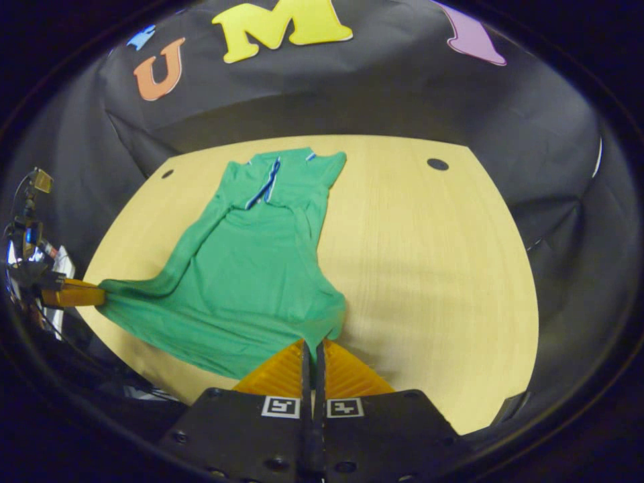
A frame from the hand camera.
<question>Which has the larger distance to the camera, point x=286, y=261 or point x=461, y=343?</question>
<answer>Point x=286, y=261.</answer>
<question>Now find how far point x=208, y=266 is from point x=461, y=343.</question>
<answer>About 39.9 cm.</answer>
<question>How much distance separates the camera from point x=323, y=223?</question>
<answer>About 35.7 cm.</answer>
